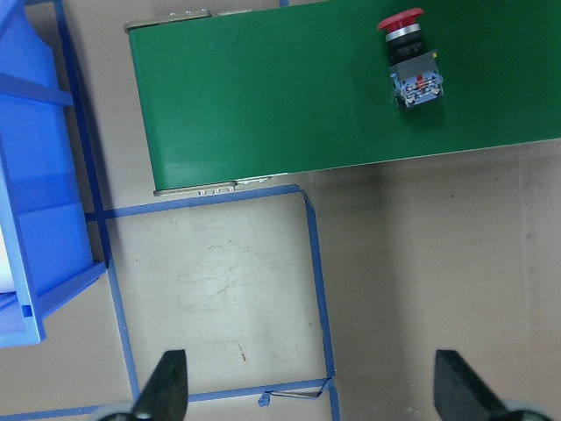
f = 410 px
Input: how far the blue bin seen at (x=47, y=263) from gripper fingers
Reply in plain English.
Output: Looks like 0.320 meters.
